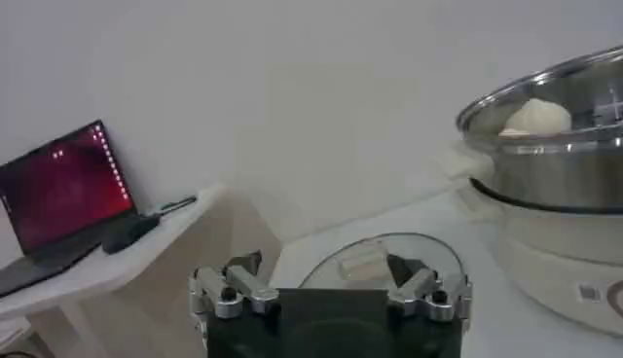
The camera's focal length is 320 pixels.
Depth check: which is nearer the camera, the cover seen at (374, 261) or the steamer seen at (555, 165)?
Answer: the steamer
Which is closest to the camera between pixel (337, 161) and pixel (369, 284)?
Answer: pixel (369, 284)
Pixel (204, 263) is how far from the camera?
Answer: 88.2 centimeters
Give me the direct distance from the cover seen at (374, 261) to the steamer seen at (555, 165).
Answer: 30.6 centimeters
